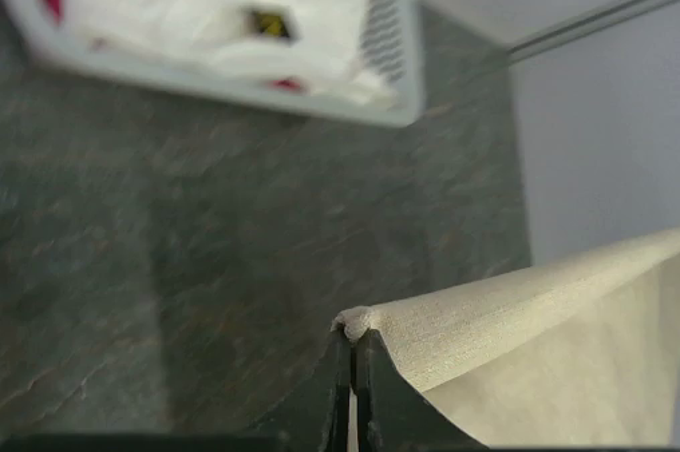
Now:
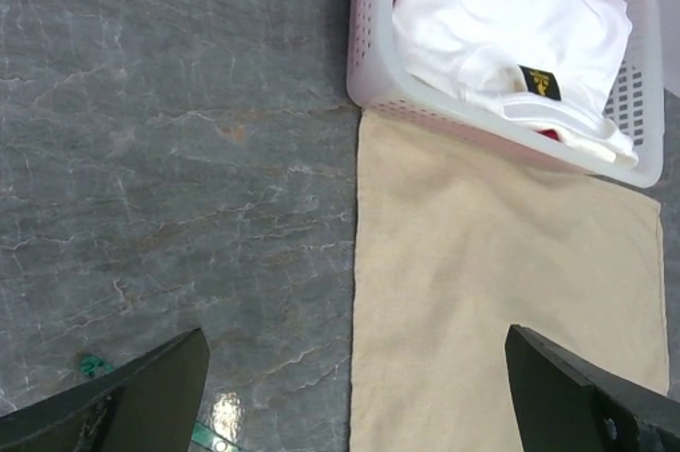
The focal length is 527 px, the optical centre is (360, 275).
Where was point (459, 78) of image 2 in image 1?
[165, 26]
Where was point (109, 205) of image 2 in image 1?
out of view
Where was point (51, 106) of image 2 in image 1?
out of view
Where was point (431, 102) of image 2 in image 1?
[115, 67]
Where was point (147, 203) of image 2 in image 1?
out of view
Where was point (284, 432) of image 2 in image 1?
out of view
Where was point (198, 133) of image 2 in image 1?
out of view
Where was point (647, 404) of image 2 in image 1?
on the gripper
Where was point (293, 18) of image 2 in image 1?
out of view
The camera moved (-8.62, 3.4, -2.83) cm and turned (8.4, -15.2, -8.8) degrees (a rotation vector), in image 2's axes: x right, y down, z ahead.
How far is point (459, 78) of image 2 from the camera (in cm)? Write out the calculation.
In image 1: (165, 26)
Lens distortion: small
With the camera's turn undone = (165, 26) rotated by (-8.4, 15.2, 8.8) degrees = (349, 111)
Disparity in x = 349 - 459 = -110 px
Pixels from centre = 349 - 360 = -11 px
Depth = (focal length * move right - pixels from centre * move ahead) / disparity = (527 * (-8.62) - (-11) * (-2.83)) / (-110) = (-4542.74 - 31.13) / (-110) = -4573.87 / (-110) = 41.6 cm
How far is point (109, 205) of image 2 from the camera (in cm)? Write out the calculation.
In image 1: out of view, so can't triangulate
Depth by eye ≈ 33.2 cm
